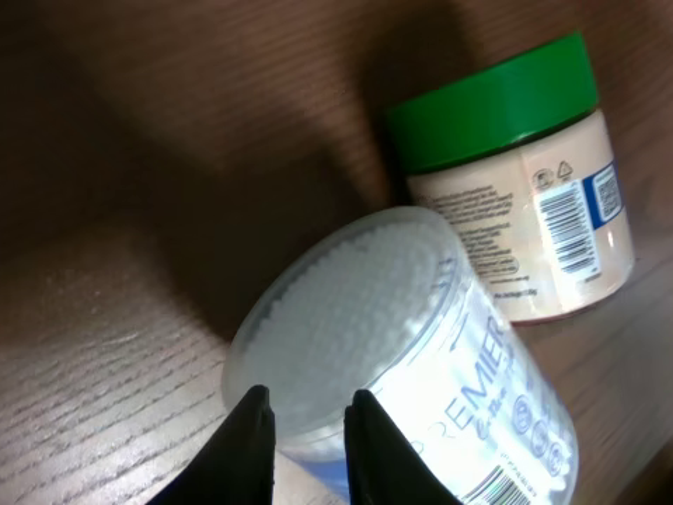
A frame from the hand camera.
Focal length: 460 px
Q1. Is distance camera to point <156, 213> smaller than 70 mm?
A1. no

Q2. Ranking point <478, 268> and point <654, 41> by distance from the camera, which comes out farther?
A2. point <654, 41>

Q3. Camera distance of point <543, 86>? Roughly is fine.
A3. about 134 mm

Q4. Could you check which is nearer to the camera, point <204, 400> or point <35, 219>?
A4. point <35, 219>

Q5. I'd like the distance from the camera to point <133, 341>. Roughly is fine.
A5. about 143 mm

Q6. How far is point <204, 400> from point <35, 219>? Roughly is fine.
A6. about 79 mm

